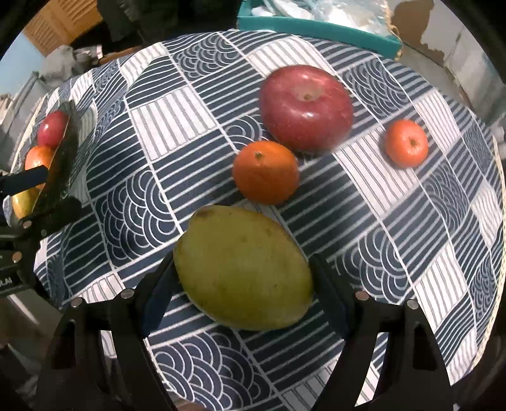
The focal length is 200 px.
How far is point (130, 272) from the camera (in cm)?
14.0
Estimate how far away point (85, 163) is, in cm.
16.8
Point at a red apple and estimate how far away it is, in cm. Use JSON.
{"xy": [306, 109], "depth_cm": 10.9}
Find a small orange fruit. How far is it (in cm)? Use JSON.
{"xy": [264, 170], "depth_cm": 11.8}
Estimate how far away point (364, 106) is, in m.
0.16
